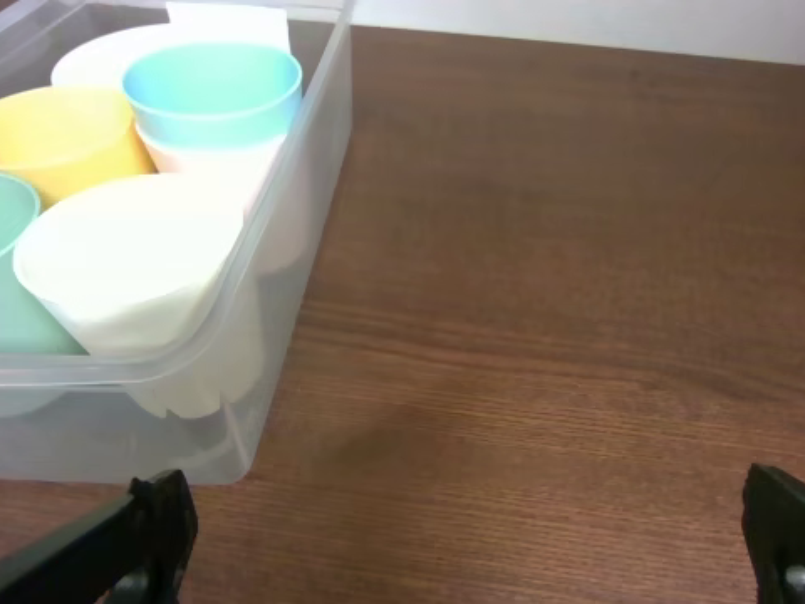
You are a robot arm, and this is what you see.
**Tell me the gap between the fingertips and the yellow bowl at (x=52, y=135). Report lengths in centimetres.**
29.2 centimetres

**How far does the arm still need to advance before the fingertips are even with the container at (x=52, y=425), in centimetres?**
8.2 centimetres

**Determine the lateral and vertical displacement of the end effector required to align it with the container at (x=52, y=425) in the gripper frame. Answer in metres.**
left by 0.143 metres, down by 0.048 metres

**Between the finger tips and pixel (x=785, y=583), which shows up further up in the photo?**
the finger tips

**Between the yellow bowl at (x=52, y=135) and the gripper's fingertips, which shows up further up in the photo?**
the yellow bowl at (x=52, y=135)

